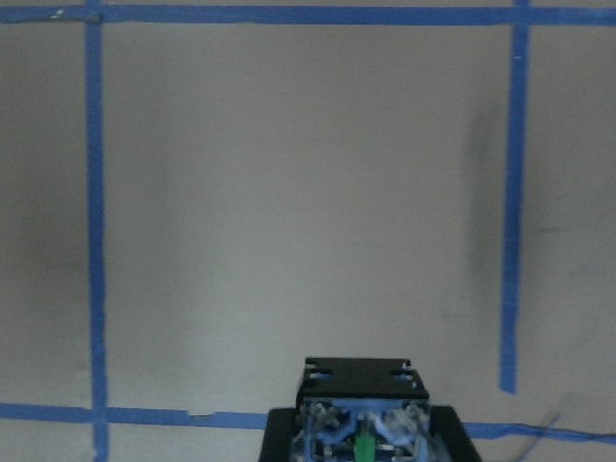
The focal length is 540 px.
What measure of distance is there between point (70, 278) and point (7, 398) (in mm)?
86

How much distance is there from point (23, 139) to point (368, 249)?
8.30 inches

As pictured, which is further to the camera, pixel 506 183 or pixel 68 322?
pixel 68 322

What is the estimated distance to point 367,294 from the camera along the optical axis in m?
0.315

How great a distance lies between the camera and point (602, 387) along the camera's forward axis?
30.9 cm

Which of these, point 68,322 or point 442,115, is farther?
point 68,322

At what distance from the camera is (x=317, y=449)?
5.41 inches

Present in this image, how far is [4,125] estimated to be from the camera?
322 millimetres

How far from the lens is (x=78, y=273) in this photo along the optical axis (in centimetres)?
32.5

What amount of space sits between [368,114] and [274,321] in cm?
13.2

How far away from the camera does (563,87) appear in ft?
0.987

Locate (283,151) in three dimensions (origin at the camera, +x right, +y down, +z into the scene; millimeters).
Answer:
(-14, -46, 313)

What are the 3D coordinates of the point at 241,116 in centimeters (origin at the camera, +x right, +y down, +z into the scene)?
(-3.8, -6.6, 31.4)

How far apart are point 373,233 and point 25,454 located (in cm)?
25.4

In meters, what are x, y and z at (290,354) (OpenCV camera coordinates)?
(-0.010, 0.073, 0.321)

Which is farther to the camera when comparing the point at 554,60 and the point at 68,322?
the point at 68,322

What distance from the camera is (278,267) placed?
31.8 centimetres

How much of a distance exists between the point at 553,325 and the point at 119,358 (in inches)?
10.08

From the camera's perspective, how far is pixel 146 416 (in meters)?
0.328

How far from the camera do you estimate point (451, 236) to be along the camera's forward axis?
1.017 feet

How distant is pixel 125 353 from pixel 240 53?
18.9 cm
